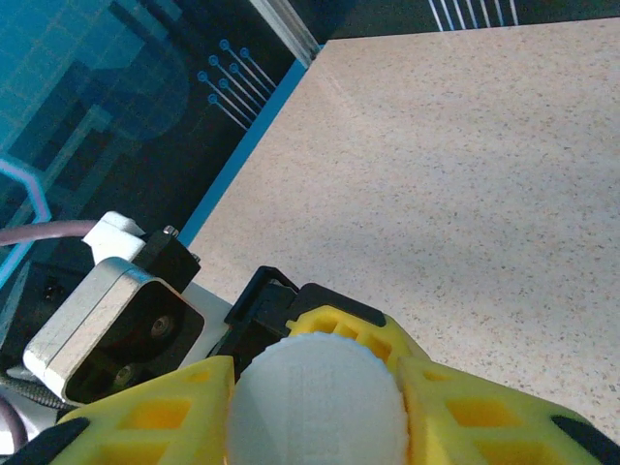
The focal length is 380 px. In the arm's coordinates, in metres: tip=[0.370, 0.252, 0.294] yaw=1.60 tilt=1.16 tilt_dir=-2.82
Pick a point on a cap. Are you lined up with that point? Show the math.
Cap: at (319, 402)
Where the gripper would land if it went straight down: (317, 377)
Offset right in the picture: about 0.009 m
Offset up in the picture: about -0.008 m
Picture right, in the arm's axes = (cos(yaw), sin(yaw)) = (cos(1.60), sin(1.60)) = (-0.029, 1.000)
Picture up, in the arm's axes = (-sin(yaw), cos(yaw)) = (-1.000, -0.029)
Move = offset right * picture right + offset up * picture up = 0.009 * (-0.029, 1.000) + (-0.008) * (-1.000, -0.029) = (0.008, 0.009) m
New position = tip + move = (0.370, 0.252) + (0.008, 0.009) = (0.378, 0.261) m
Distance to move = sqrt(0.008^2 + 0.009^2) = 0.012 m
Lined up (within 0.02 m)? 0.012 < 0.02, so yes
